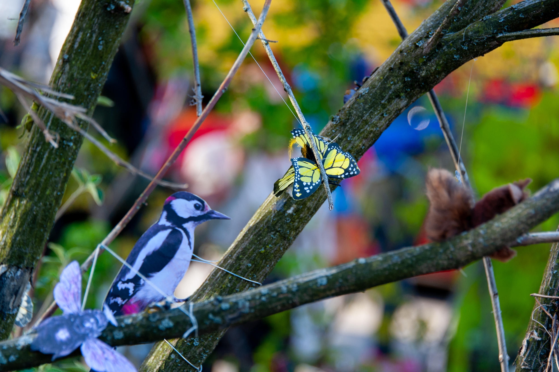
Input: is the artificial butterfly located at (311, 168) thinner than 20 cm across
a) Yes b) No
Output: a) Yes
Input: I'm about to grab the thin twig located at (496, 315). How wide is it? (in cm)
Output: 0.7 cm.
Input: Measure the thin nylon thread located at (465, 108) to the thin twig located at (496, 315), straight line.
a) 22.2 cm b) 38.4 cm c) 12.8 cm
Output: a) 22.2 cm
